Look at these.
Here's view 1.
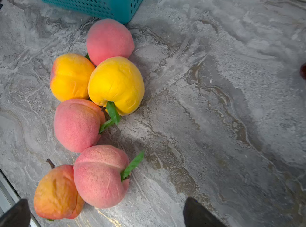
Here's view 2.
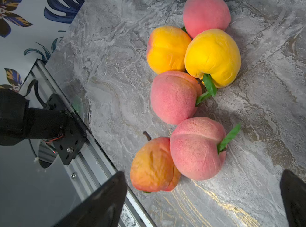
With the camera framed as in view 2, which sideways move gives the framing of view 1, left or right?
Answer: right
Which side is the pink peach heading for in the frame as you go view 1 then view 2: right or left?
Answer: right
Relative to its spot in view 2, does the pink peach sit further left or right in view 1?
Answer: left
